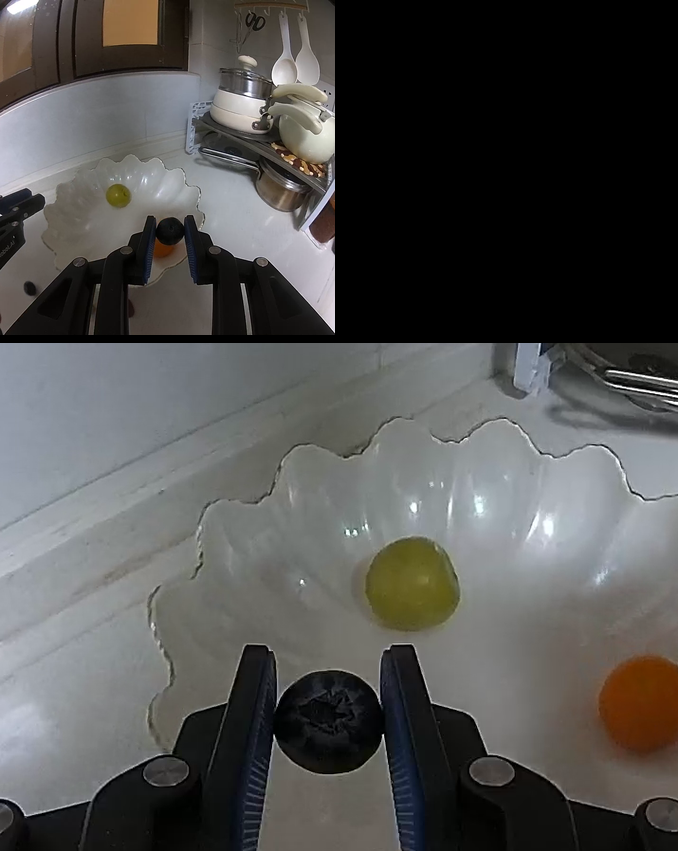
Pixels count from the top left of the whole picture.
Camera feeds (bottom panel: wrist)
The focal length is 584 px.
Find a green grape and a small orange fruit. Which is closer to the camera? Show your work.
Green grape: at (412, 583), depth: about 27.8 cm
Small orange fruit: at (645, 702), depth: about 21.7 cm
Comparison: 21.7 < 27.8
Answer: small orange fruit
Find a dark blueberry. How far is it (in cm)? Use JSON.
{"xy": [330, 721], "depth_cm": 11.1}
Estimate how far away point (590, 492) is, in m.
0.312
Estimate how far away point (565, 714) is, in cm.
25.4
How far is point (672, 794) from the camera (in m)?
0.193
